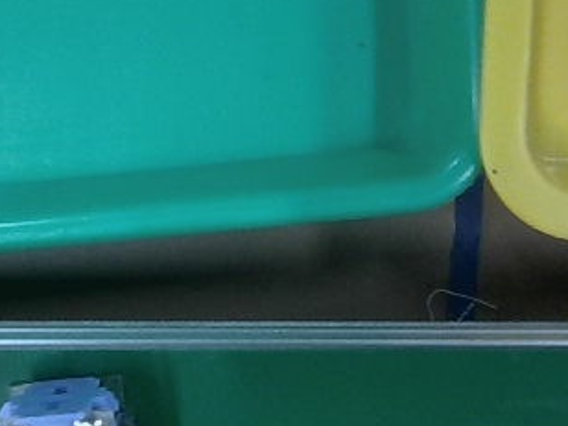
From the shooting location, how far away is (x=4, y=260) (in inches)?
11.66

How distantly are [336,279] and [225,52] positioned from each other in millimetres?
89

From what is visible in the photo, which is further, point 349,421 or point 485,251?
point 485,251

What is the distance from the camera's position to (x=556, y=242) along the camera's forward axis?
31.8 cm

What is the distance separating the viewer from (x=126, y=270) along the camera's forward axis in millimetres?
302

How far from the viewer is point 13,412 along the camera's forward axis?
0.217 metres

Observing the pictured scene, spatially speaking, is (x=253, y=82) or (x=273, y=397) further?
(x=253, y=82)

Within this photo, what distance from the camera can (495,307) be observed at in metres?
0.319

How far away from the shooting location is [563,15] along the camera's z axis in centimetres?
30.6

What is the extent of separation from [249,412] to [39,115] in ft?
0.419

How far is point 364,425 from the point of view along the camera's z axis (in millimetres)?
245

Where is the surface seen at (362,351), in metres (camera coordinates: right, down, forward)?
(0.022, 0.039, 0.243)

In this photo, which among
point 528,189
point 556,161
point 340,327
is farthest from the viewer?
point 556,161

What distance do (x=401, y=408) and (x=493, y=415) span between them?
0.087ft

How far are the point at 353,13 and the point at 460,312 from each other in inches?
4.43

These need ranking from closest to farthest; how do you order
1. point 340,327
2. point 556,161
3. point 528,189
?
point 340,327 < point 528,189 < point 556,161

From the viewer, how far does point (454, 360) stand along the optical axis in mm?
246

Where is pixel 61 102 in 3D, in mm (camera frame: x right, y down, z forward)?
(-76, -38, 291)

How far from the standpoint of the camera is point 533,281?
0.319 metres

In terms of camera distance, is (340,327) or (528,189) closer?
(340,327)

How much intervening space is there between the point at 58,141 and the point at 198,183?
52 mm

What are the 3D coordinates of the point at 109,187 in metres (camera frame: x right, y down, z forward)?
(-0.059, -0.009, 0.288)

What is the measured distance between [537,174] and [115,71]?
0.467ft
